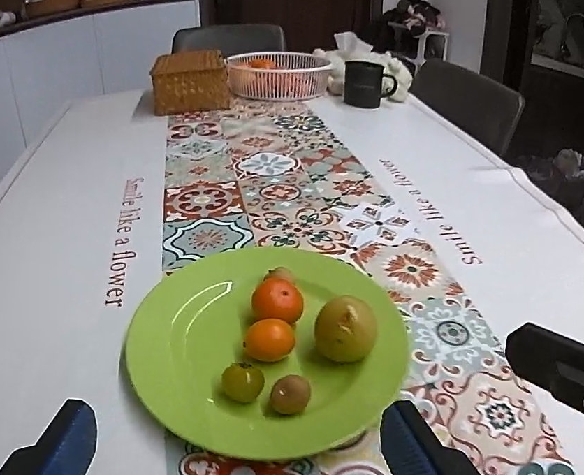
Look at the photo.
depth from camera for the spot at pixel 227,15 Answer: 82.5 in
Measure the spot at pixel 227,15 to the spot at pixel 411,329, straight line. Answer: 86.7 in
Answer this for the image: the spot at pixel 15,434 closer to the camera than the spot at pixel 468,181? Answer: yep
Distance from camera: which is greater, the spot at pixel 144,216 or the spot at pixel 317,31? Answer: the spot at pixel 317,31
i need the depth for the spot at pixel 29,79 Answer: 62.5 in
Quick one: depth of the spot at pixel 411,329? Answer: 14.1 in
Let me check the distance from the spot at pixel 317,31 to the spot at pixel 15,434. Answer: 96.1 in
